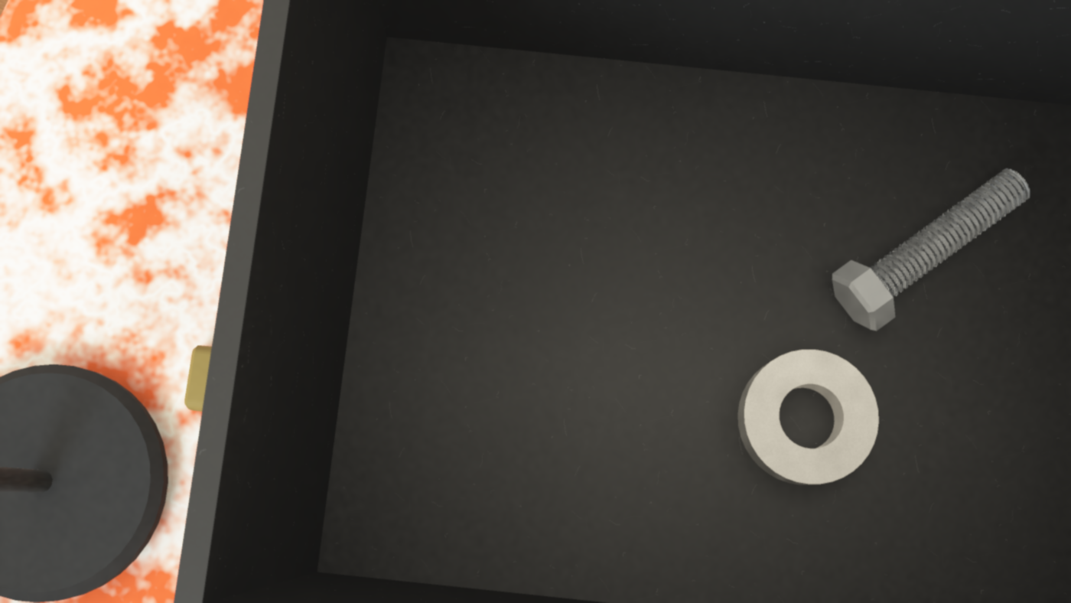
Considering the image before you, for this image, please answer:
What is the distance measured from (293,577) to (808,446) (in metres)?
0.262

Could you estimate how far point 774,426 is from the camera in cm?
60.3

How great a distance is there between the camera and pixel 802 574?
61.0 cm

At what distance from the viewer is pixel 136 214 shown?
2.108ft

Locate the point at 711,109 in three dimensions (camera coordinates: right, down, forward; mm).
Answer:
(94, -102, 651)

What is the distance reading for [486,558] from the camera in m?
0.611

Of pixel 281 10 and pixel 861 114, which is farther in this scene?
pixel 861 114

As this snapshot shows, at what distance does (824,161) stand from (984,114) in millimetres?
90

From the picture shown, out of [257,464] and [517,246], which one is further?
[517,246]

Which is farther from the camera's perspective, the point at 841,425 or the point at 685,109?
the point at 685,109

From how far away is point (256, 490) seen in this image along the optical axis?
457mm

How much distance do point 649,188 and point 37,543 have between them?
354mm

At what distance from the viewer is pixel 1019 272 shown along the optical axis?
63.6cm

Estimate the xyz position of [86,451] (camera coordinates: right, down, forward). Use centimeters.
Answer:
(-22.1, 7.4, 60.4)

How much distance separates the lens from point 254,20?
26.03 inches

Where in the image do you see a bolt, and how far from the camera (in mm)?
(925, 250), 614 mm

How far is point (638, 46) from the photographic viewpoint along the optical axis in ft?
2.078

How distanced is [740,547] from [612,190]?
0.635 feet
